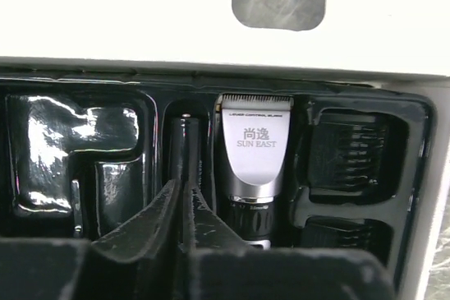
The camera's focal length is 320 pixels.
left or right from the gripper to the tray at column 48, row 82: Left
jaw tips to the tray at column 48, row 82 forward along the tool axis: 0.043 m
